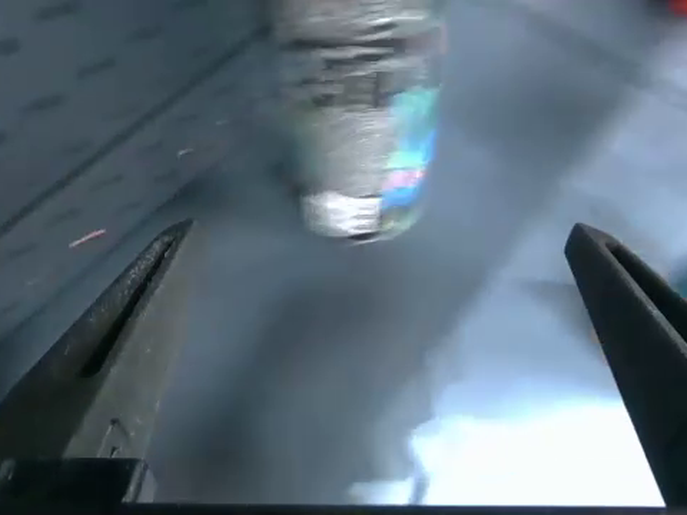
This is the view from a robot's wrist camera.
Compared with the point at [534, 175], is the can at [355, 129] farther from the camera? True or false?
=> false
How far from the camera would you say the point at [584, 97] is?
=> 0.298m
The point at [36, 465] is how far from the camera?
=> 0.062m
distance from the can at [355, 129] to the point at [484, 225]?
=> 0.102m
